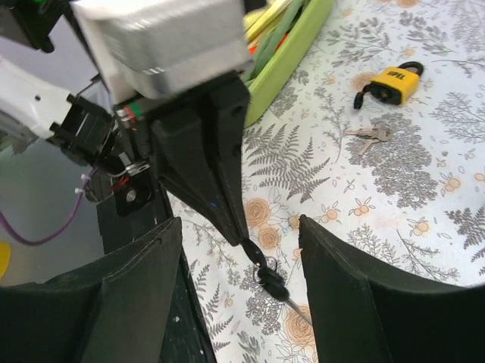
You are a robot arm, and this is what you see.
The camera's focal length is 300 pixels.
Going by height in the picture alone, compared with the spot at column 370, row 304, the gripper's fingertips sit higher.
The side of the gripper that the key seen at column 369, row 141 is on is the right.
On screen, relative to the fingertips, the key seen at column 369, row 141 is higher.
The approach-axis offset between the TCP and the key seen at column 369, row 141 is 20.2 cm.
